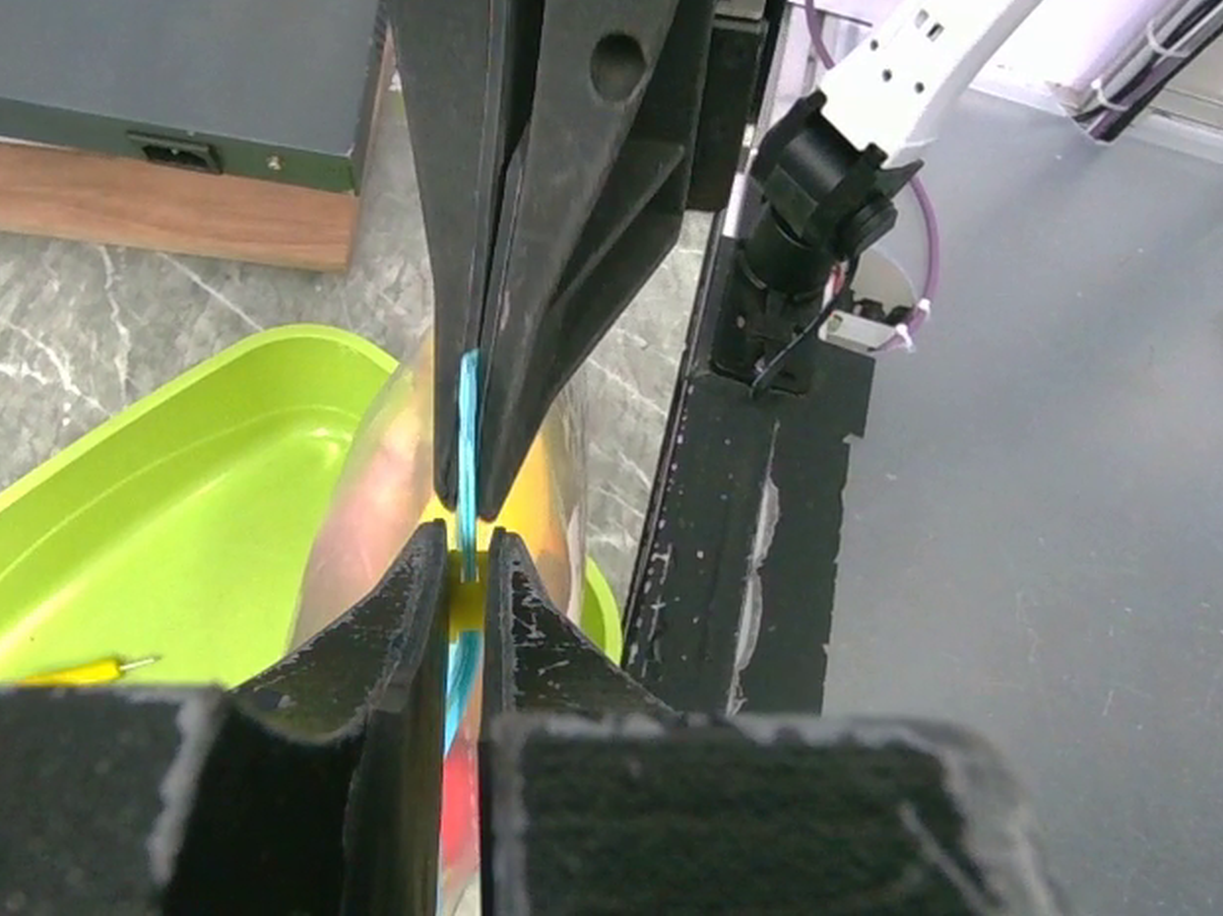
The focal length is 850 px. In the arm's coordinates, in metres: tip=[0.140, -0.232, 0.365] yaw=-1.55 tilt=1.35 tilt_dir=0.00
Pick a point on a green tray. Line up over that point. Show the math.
Green tray: at (128, 556)
Where the gripper would land: (441, 765)
Gap right in the picture ≈ -0.186 m
Gap up in the picture ≈ 0.108 m
Picture right, in the arm's axes = (cos(yaw), sin(yaw)) = (cos(-1.55), sin(-1.55)) = (0.021, -1.000)
Picture up, in the arm's axes = (-sin(yaw), cos(yaw)) = (1.000, 0.021)
Move = gap right * picture right + gap up * picture up = -0.186 * (0.021, -1.000) + 0.108 * (1.000, 0.021) = (0.104, 0.188) m
Goal = tip + move = (0.140, -0.232) + (0.104, 0.188) = (0.244, -0.044) m
Distance to move = sqrt(0.104^2 + 0.188^2) = 0.215 m
Already lined up (within 0.02 m)? 0.215 >= 0.02, so no
